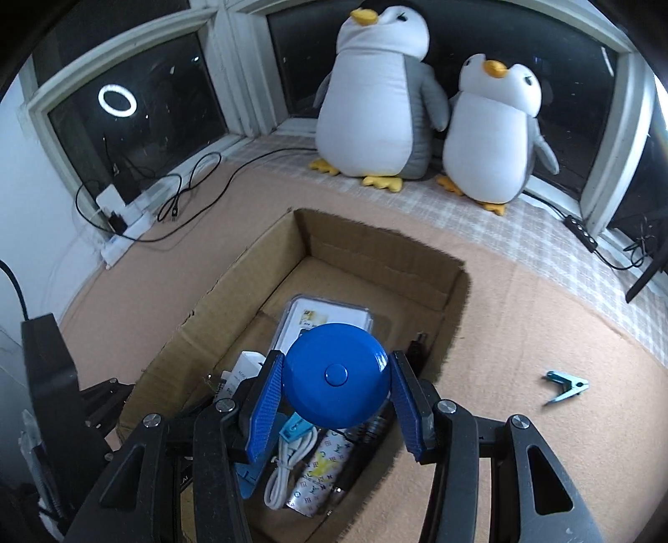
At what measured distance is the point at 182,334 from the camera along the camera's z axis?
6.88 inches

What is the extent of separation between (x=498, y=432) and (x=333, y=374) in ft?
0.24

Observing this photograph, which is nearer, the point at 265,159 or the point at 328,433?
the point at 328,433

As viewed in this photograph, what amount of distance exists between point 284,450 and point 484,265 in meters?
0.26

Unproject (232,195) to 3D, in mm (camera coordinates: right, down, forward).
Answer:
(-170, -155, 381)

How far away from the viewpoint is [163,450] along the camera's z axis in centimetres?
5.2

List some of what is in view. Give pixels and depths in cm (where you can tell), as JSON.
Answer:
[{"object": "round blue tape measure", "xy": [336, 376], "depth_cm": 10.8}, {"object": "open cardboard box", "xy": [376, 255], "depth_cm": 22.2}, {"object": "loose blue clip", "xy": [568, 386]}]

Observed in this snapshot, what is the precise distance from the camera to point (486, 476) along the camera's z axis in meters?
0.14

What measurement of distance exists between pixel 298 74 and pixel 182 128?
284 mm

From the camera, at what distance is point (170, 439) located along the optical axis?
6.0 centimetres

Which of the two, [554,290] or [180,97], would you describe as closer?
[554,290]

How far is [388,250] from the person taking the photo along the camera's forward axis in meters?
0.21

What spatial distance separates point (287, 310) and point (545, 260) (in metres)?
0.31

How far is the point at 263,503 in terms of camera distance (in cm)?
14.2

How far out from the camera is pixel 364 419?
10.3 centimetres

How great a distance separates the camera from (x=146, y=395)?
0.504ft

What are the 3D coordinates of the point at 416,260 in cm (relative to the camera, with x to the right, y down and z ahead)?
(6.5, -2.3, 19.7)

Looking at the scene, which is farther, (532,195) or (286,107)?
(286,107)
